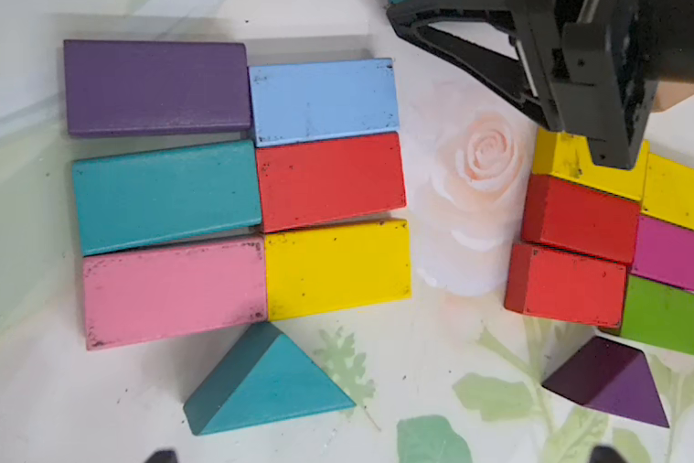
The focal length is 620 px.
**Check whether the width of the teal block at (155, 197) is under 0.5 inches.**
no

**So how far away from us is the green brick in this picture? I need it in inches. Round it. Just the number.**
12

